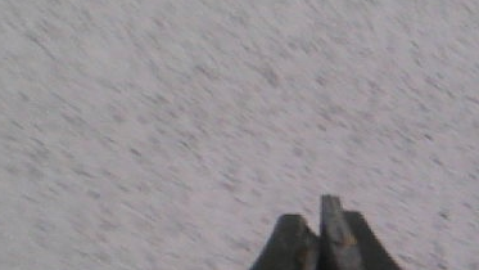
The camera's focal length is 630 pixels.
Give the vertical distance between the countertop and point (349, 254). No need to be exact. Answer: around 10 centimeters
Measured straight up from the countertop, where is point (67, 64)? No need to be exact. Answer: around 0 centimeters
